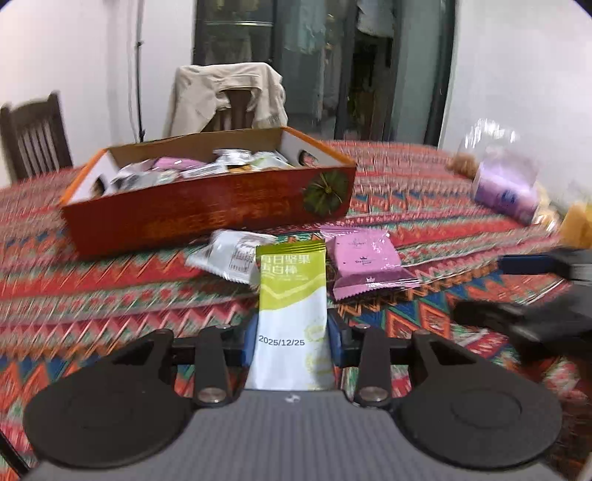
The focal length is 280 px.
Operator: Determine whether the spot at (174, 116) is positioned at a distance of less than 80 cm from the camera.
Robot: no
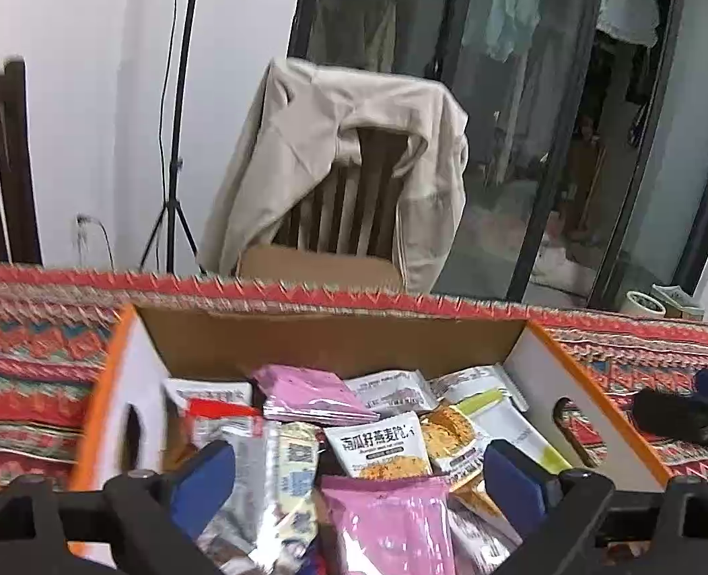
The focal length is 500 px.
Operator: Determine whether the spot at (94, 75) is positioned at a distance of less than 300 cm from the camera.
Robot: yes
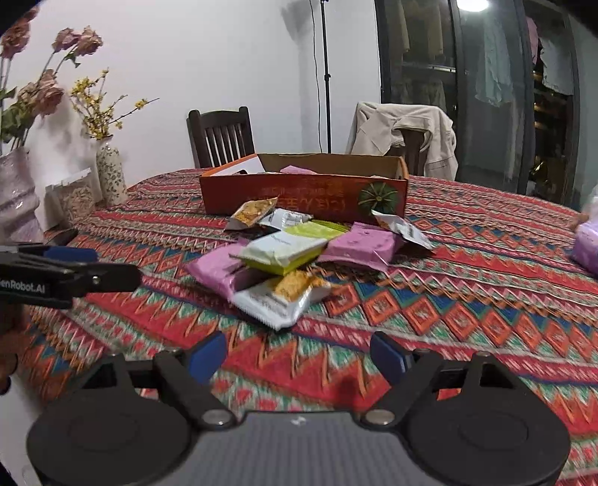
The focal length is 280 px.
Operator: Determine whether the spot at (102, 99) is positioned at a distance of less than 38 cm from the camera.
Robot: no
